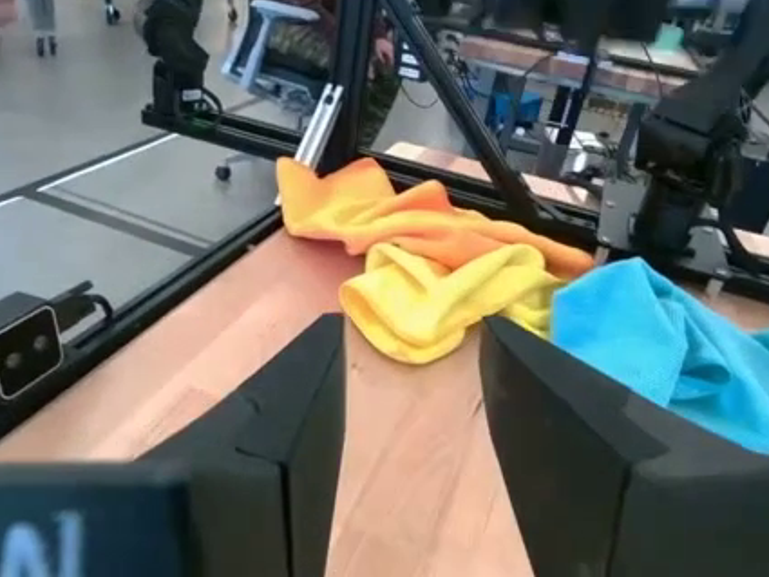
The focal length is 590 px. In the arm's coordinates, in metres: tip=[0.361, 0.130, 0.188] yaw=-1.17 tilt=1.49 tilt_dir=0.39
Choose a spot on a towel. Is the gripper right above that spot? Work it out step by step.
Towel: at (411, 302)
Where the gripper would land: below the image
Error right in the image ≈ 0.044 m
Error up in the image ≈ 0.286 m
Image right, in the arm's axes = (cos(yaw), sin(yaw)) = (cos(-1.17), sin(-1.17)) = (0.390, -0.921)
Image up, in the arm's axes = (-sin(yaw), cos(yaw)) = (0.921, 0.390)
Move = error right × image right + error up × image up = 0.044 × (0.390, -0.921) + 0.286 × (0.921, 0.390) = (0.281, 0.071) m
New position = tip + move = (0.361, 0.130) + (0.281, 0.071) = (0.642, 0.201) m
Length of the move = √(0.281² + 0.071²) = 0.290 m
Lined up (within 0.02 m)? 0.290 ≥ 0.02, so no
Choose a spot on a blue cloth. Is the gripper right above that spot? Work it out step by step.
Blue cloth: at (760, 384)
Where the gripper would land: below the image
Error right in the image ≈ 0.287 m
Error up in the image ≈ 0.232 m
Image right, in the arm's axes = (cos(yaw), sin(yaw)) = (cos(-1.17), sin(-1.17)) = (0.390, -0.921)
Image up, in the arm's axes = (-sin(yaw), cos(yaw)) = (0.921, 0.390)
Move = error right × image right + error up × image up = 0.287 × (0.390, -0.921) + 0.232 × (0.921, 0.390) = (0.326, -0.174) m
New position = tip + move = (0.361, 0.130) + (0.326, -0.174) = (0.687, -0.044) m
Length of the move = √(0.326² + (-0.174)²) = 0.370 m
Lined up (within 0.02 m)? 0.370 ≥ 0.02, so no
